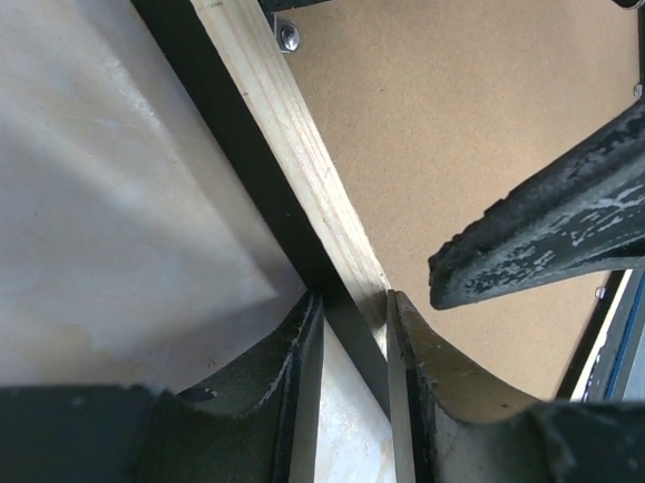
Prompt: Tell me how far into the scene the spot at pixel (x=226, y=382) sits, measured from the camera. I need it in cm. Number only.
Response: 8.2

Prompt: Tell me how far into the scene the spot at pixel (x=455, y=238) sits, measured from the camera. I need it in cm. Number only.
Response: 6.3

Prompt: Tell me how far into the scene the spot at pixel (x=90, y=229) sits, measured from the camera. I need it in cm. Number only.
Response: 10.6

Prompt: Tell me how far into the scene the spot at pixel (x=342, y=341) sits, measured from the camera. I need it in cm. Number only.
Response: 16.3

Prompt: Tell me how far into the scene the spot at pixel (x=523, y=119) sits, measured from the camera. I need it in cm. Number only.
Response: 22.3

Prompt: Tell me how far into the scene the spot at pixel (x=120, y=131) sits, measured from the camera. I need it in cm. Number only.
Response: 10.7

